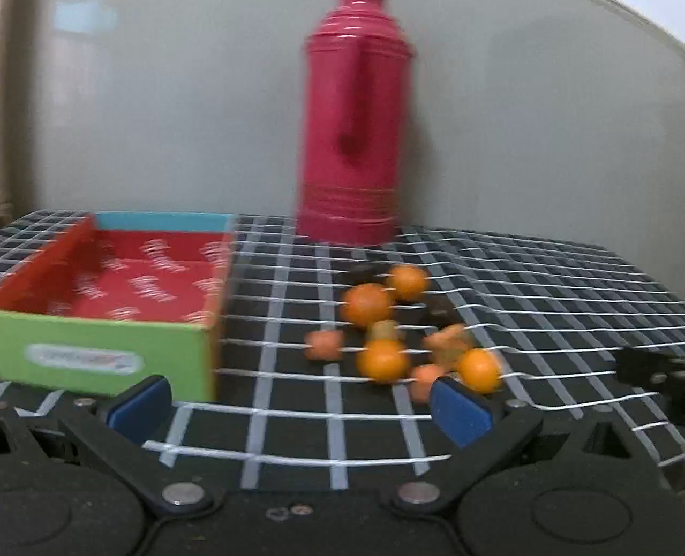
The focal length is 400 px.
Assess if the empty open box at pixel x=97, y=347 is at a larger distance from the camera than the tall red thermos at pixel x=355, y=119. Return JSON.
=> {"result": false}
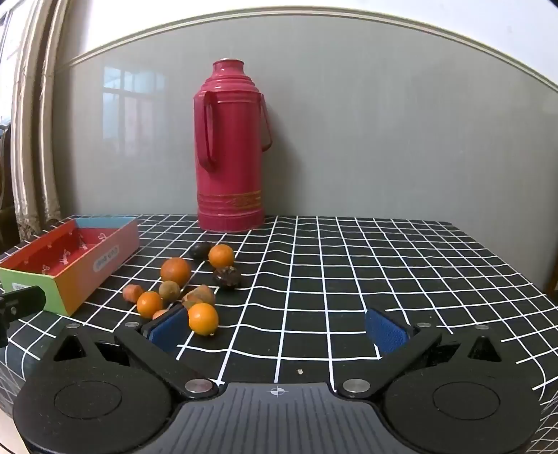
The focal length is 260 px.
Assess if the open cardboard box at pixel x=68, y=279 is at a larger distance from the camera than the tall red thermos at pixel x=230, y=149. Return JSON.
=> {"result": false}
